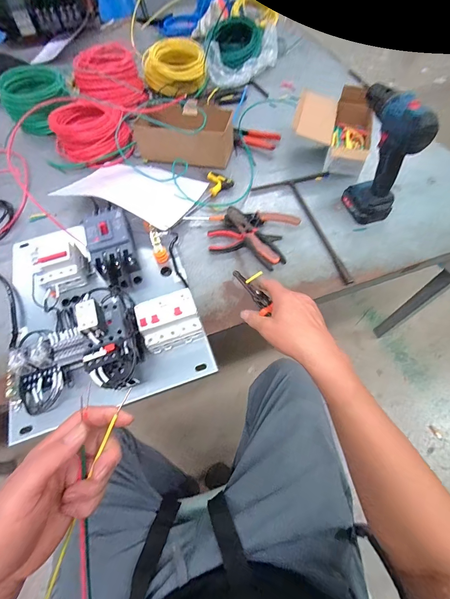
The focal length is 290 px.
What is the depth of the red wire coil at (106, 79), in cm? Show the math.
Edge pixels: (73, 79), (142, 79)
Real span ≈ 20.1 cm
Apparent span = 142 − 73 = 69 px
Distance from the camera = focal length × real span ÷ apparent span = 290 × 20.1 ÷ 69 = 84.5 cm
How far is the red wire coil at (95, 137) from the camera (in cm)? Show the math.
Edge pixels: (50, 129), (130, 129)
Real span ≈ 21.1 cm
Apparent span = 130 − 50 = 80 px
Distance from the camera = focal length × real span ÷ apparent span = 290 × 21.1 ÷ 80 = 76.5 cm
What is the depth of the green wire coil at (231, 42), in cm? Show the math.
Edge pixels: (220, 57), (263, 29)
Real span ≈ 16.6 cm
Apparent span = √((263 − 220)² + (57 − 29)²) = 51 px
Distance from the camera = focal length × real span ÷ apparent span = 290 × 16.6 ÷ 51 = 94.4 cm
